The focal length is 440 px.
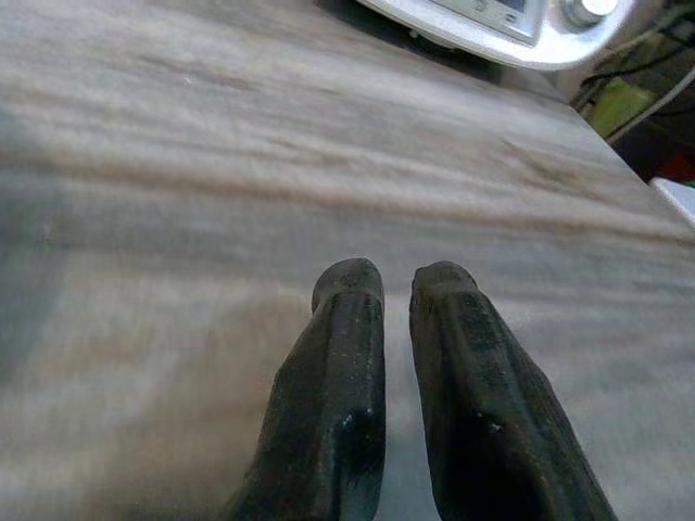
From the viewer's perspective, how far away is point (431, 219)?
17.6cm

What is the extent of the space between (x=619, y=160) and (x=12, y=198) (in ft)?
1.34

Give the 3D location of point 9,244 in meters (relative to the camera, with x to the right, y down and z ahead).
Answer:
(-0.076, -0.002, 0.099)

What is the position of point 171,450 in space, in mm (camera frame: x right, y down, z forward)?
(-35, 38, 86)

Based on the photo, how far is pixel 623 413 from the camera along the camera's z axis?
5.52 inches

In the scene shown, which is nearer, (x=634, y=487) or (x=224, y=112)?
(x=634, y=487)

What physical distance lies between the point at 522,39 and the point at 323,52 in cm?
16.1

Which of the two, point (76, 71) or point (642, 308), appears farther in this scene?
point (642, 308)

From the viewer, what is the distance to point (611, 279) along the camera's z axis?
212 millimetres

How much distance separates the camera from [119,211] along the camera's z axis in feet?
0.38

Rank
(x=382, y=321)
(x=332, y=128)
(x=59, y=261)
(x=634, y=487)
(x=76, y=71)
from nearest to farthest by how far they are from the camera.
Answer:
(x=382, y=321) < (x=59, y=261) < (x=634, y=487) < (x=76, y=71) < (x=332, y=128)

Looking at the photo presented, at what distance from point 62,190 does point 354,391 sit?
9.7 cm

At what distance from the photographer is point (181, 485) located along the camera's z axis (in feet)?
0.27

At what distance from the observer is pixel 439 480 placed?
7.0 centimetres

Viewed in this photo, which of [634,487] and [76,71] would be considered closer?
[634,487]

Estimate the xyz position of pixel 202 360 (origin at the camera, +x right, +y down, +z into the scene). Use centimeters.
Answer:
(-3.3, 2.4, 9.9)

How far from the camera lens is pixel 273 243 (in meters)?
0.13

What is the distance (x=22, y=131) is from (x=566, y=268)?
0.21 metres

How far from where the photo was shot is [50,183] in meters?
0.11

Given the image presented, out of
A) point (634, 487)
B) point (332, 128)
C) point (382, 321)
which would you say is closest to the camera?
point (382, 321)

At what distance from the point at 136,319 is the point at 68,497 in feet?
0.12

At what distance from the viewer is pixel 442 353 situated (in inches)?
2.69

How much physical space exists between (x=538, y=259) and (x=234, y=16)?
19.7cm
